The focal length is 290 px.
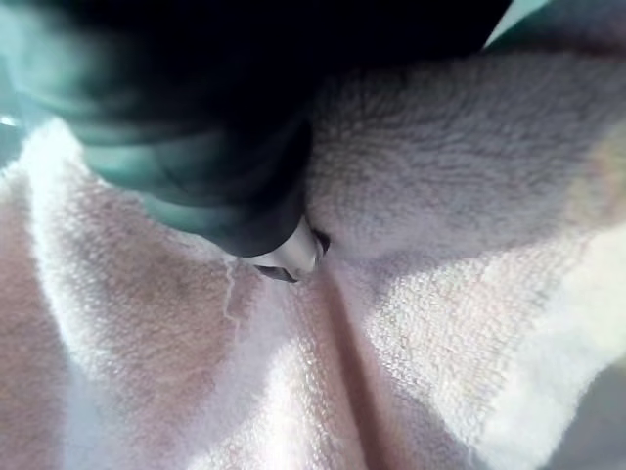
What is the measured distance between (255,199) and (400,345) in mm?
74

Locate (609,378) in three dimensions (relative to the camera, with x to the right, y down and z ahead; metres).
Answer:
(0.127, 0.056, 0.119)

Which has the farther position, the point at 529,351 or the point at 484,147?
the point at 529,351

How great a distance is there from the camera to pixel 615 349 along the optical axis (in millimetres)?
117

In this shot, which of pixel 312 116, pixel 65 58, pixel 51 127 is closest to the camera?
pixel 65 58

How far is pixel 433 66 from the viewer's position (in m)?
0.089

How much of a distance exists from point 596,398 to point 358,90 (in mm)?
159

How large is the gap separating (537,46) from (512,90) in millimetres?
13

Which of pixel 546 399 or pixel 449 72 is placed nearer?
pixel 449 72

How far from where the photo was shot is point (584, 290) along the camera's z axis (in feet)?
0.391

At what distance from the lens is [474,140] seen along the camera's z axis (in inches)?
3.87

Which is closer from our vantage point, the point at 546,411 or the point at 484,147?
the point at 484,147

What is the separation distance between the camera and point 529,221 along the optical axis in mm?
113

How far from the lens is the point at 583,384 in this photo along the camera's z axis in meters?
0.124

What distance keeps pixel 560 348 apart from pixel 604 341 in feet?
0.055

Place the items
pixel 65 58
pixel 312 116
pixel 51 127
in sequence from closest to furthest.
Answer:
pixel 65 58
pixel 312 116
pixel 51 127

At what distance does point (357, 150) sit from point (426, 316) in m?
0.064

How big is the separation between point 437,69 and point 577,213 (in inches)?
3.22

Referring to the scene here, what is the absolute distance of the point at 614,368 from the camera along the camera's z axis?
0.386ft

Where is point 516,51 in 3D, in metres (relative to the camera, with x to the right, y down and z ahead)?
(0.064, -0.058, 0.088)

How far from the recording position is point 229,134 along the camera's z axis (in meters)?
0.066

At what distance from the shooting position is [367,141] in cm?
9.6

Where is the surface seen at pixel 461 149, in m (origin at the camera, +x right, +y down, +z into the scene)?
(0.052, -0.032, 0.099)
